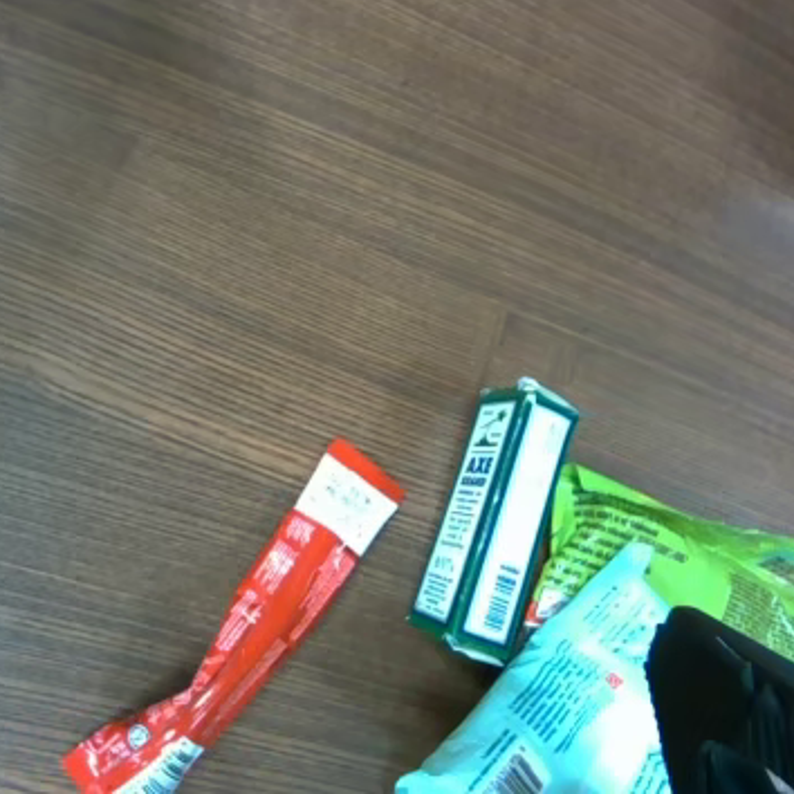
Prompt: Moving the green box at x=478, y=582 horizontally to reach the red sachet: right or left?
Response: left

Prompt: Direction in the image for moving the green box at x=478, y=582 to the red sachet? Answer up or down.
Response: down

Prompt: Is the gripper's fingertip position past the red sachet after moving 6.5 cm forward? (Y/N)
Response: N

